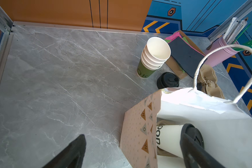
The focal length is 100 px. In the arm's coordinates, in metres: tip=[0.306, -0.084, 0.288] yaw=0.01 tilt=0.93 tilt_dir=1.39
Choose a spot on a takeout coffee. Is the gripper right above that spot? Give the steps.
Takeout coffee: at (169, 139)
Where the gripper would land: (112, 135)
Gap right in the picture ≈ 0.148 m
Gap up in the picture ≈ -0.008 m
Picture right, in the arm's axes = (cos(yaw), sin(yaw)) = (cos(0.01), sin(0.01)) = (1.000, 0.010)
Picture up, in the arm's axes = (-sin(yaw), cos(yaw)) = (-0.010, 1.000)
Move = gap right × picture right + gap up × picture up = 0.148 × (1.000, 0.010) + (-0.008) × (-0.010, 1.000) = (0.148, -0.007) m
Target = tip + move = (0.306, -0.084) + (0.148, -0.007) = (0.454, -0.091) m
Length of the move = √(0.148² + (-0.007)²) = 0.148 m
Lined up (within 0.02 m)? 0.148 ≥ 0.02, so no
